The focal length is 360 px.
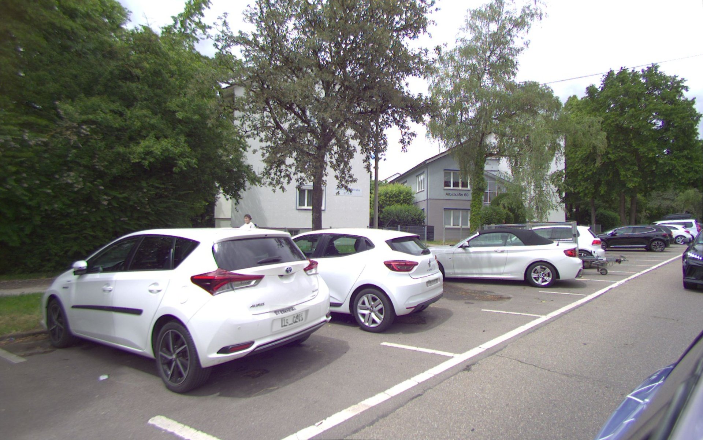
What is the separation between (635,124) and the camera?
29270mm

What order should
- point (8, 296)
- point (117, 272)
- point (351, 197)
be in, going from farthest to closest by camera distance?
point (351, 197)
point (8, 296)
point (117, 272)

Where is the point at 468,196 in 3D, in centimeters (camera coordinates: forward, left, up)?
(3270, -1092, 168)

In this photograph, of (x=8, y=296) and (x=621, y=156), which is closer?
(x=8, y=296)

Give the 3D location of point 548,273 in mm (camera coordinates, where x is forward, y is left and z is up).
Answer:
(8715, -4840, -1331)

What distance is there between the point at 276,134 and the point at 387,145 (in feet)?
10.4

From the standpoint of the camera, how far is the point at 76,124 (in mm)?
9720

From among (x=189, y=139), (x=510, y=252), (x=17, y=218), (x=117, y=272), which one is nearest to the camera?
(x=117, y=272)

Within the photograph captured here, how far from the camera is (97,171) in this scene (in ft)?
37.3

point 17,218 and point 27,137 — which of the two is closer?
point 27,137

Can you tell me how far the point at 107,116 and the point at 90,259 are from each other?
7.04 meters

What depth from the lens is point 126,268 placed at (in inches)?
157

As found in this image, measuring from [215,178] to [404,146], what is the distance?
7.03 m

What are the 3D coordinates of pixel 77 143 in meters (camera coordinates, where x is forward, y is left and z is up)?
(10.93, 8.09, 2.09)

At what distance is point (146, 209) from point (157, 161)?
205 centimetres

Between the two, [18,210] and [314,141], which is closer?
[314,141]

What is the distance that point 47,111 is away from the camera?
11039 mm

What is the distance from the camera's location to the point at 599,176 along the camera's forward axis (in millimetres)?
32039

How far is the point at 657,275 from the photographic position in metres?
10.3

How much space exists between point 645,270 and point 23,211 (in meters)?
18.0

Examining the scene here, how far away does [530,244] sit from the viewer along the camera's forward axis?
9.01 meters

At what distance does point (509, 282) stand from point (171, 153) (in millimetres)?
10220

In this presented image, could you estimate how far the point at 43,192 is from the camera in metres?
9.95
